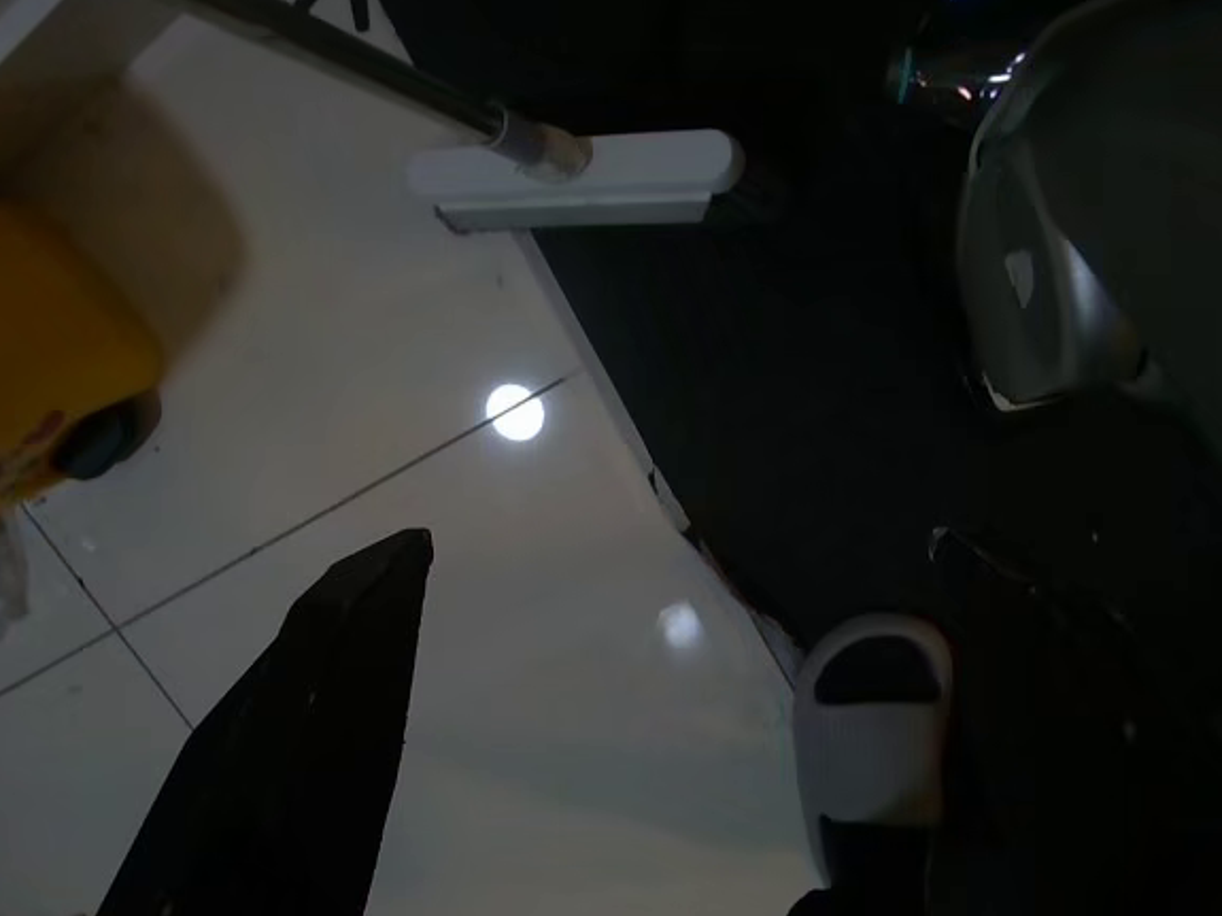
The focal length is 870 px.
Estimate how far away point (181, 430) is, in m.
0.718
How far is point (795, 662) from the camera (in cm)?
63.7
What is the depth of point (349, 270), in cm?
64.2
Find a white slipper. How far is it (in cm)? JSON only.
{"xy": [870, 755], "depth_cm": 58.1}
